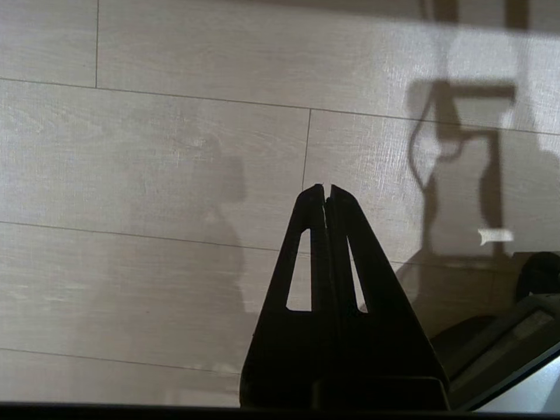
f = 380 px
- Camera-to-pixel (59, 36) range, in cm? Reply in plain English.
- About 50.3 cm.
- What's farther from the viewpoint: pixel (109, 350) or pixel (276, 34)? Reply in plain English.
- I'd go with pixel (109, 350).
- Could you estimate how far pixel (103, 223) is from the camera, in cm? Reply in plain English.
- 54.3 cm from the camera.
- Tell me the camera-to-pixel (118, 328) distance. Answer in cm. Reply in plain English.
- I'd say 56.9 cm.
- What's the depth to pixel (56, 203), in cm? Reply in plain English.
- Around 54.2 cm.
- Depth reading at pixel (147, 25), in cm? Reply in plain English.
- Roughly 49.5 cm.
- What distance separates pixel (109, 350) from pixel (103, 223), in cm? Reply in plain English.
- Estimated: 19.6 cm.
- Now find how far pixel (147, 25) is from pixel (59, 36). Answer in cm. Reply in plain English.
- Somewhere around 11.8 cm.
